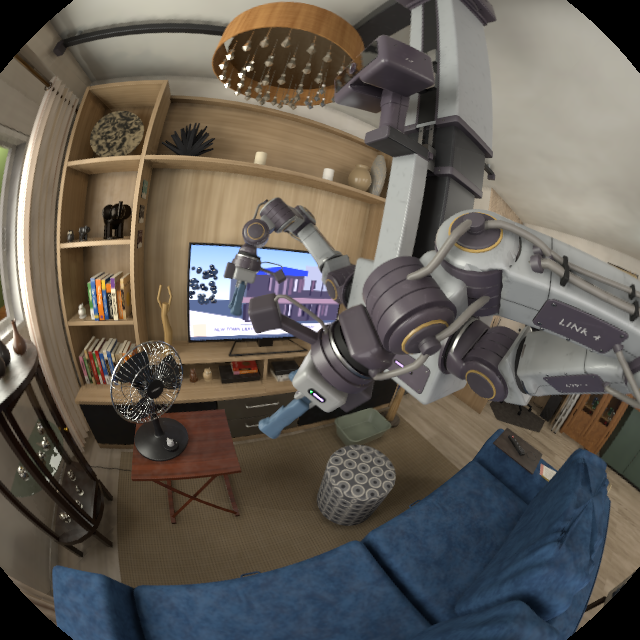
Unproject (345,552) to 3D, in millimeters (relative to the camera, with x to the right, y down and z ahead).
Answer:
(97, 881, 619)

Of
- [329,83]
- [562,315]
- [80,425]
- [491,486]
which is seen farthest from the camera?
[80,425]

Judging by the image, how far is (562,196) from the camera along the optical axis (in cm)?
125.0

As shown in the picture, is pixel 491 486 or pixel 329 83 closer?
pixel 329 83

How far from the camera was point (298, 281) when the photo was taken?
156.0cm

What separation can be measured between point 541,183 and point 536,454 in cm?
219.8

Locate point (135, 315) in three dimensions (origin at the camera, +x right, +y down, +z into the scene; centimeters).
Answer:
(-102.8, -2.5, 108.6)

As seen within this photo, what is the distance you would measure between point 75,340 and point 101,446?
77.2 centimetres

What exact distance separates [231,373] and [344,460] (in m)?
0.919

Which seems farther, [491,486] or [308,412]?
[308,412]

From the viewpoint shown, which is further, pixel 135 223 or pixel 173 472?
pixel 135 223

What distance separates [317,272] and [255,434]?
125.4cm

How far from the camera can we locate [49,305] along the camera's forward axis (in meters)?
0.763

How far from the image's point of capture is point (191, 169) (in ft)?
3.678

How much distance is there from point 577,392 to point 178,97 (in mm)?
1930

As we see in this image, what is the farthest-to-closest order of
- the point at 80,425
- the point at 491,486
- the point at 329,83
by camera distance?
the point at 80,425, the point at 491,486, the point at 329,83

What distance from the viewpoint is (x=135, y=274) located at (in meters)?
1.037

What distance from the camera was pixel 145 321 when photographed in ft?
4.297

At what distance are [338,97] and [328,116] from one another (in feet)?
4.988

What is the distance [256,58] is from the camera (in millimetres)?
537

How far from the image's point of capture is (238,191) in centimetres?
131.3

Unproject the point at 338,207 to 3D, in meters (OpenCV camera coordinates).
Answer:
(0.136, -0.827, 1.658)

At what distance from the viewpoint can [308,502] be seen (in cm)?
120.1
